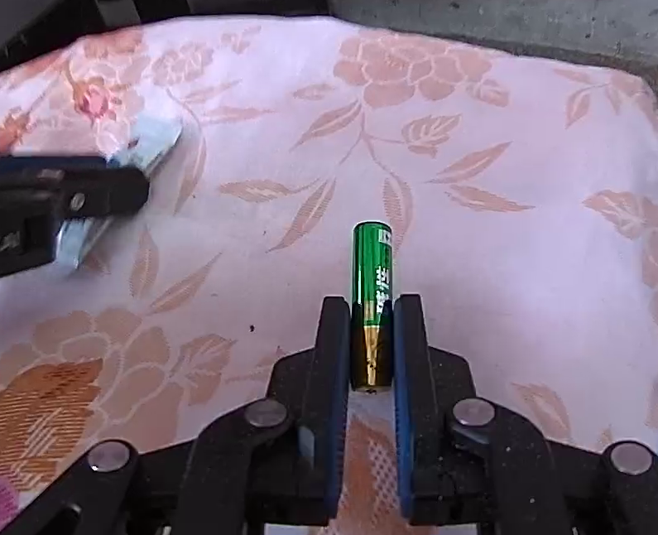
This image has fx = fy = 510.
Q1. Is pixel (x=252, y=127) or pixel (x=318, y=463) the nearer one?
A1. Pixel (x=318, y=463)

Q2. Compared to pixel (x=143, y=461), how much farther from the lens is pixel (x=490, y=14)? Report lengths in millimetres. No need to be exact.
A2. 825mm

Q3. How far apart are pixel (x=318, y=463) and pixel (x=252, y=127) in real space, point to point? Report lengths in millimetres. No need to be exact.
A3. 147mm

Q4. I need to know which of pixel (x=438, y=461) and pixel (x=353, y=130) is farther from the camera.
A4. Pixel (x=353, y=130)

Q5. For the log: distance between pixel (x=353, y=130) and pixel (x=490, y=14)? Report lengths in millimetres. No need to be exact.
A5. 907mm

Q6. Depth of pixel (x=279, y=135) from the viewer? Report lengths in millimetres. No need to be exact.
A6. 186mm

